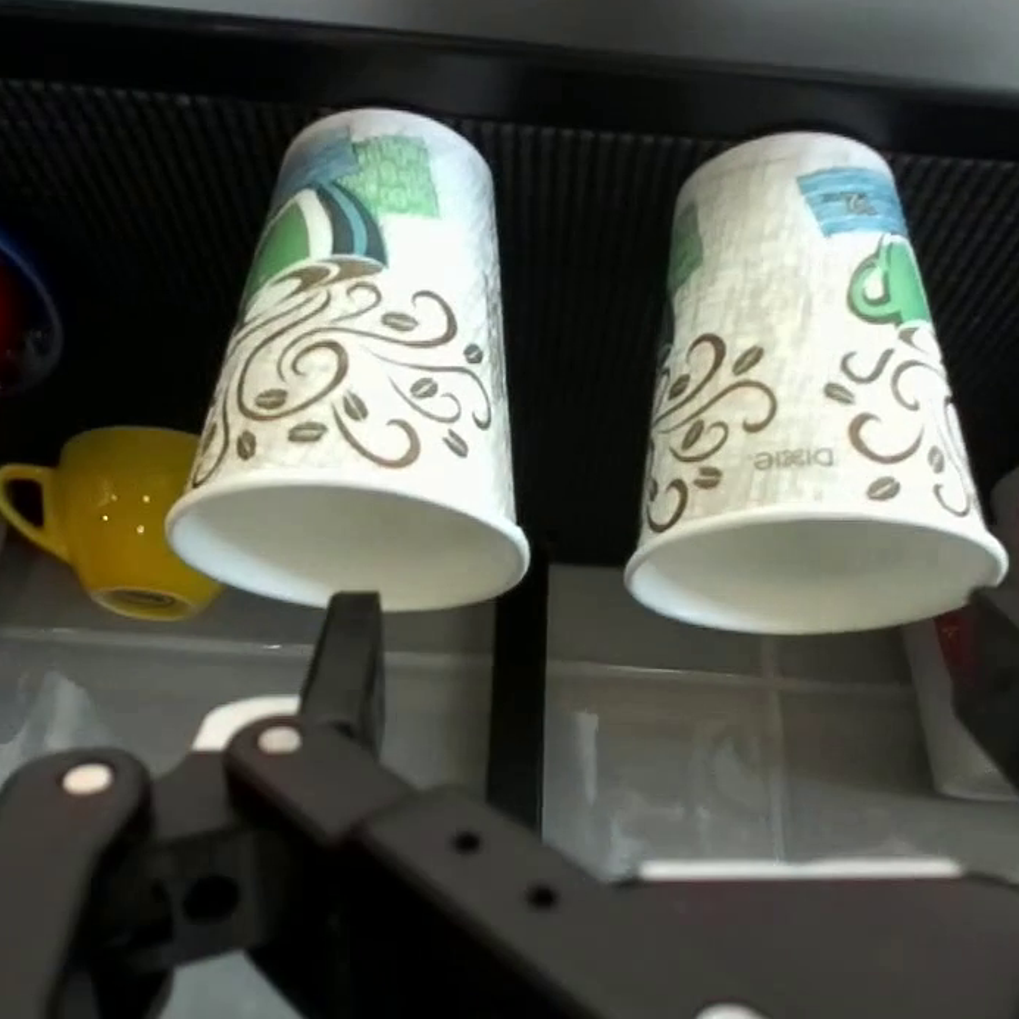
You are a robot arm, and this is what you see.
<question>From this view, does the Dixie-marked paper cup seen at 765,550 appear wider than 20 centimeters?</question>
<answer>no</answer>
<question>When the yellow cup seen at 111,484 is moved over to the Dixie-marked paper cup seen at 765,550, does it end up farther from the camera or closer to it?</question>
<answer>closer</answer>
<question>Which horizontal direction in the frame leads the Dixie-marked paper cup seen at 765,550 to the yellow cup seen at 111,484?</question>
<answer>left</answer>
